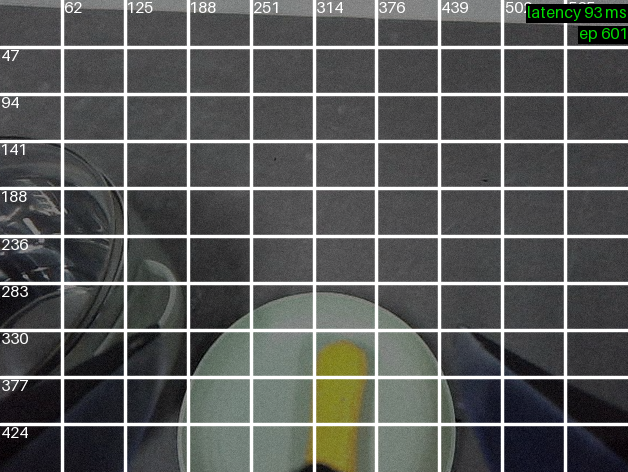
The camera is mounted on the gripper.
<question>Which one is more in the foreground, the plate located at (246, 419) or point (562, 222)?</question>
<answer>the plate located at (246, 419)</answer>
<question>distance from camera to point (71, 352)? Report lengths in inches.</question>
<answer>11.2 inches</answer>
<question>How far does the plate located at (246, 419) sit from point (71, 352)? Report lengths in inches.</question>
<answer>5.9 inches</answer>
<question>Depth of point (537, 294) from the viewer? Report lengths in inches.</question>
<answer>16.7 inches</answer>
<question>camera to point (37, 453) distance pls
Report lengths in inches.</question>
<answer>3.1 inches</answer>
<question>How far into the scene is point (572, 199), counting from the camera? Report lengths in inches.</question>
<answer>18.8 inches</answer>
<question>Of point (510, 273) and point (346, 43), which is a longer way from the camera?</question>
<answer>point (346, 43)</answer>
